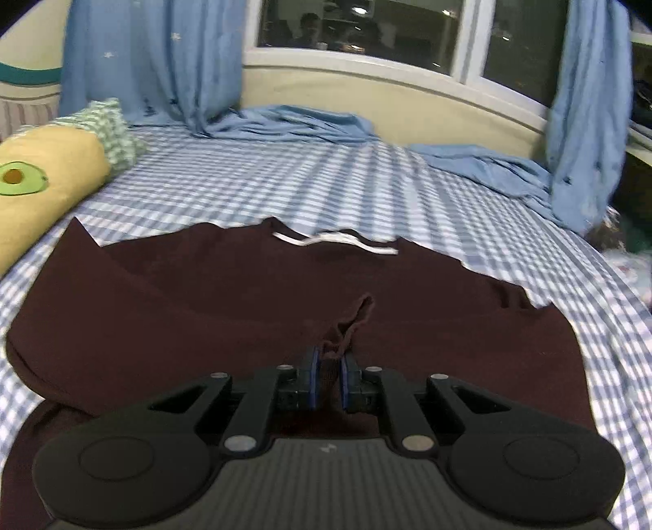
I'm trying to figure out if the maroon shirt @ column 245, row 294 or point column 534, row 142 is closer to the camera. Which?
maroon shirt @ column 245, row 294

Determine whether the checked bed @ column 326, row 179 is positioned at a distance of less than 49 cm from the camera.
no

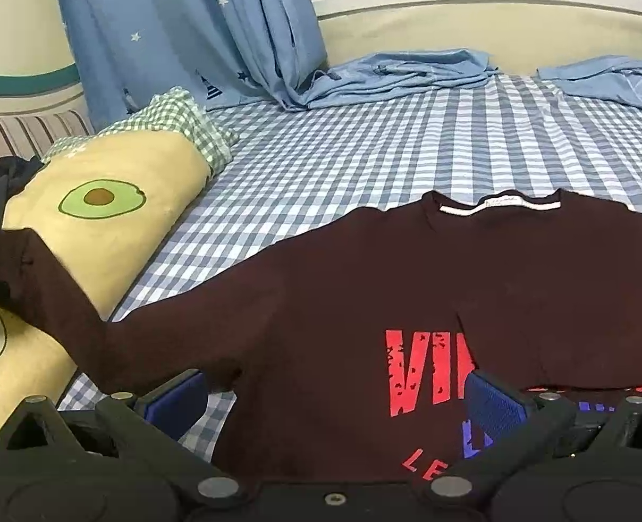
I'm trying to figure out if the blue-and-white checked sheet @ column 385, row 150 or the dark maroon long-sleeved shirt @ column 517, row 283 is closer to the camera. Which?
dark maroon long-sleeved shirt

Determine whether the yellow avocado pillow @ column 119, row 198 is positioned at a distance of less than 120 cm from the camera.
yes

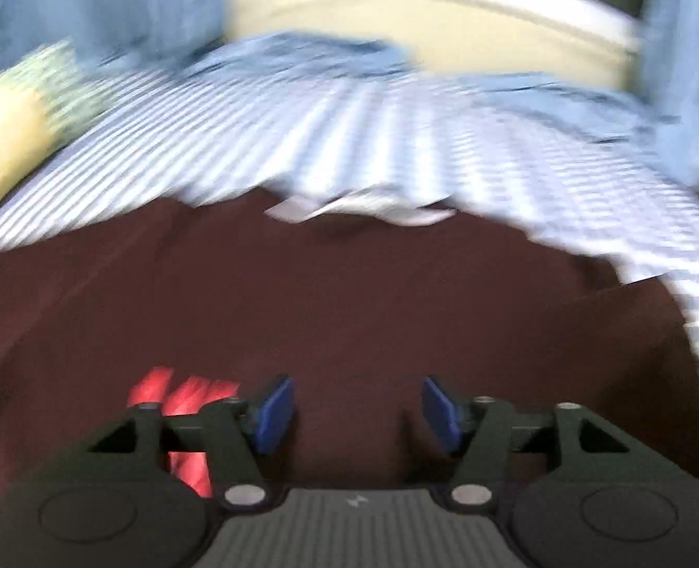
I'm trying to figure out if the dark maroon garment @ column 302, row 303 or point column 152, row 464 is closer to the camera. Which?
point column 152, row 464

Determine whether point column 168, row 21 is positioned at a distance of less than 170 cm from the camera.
yes

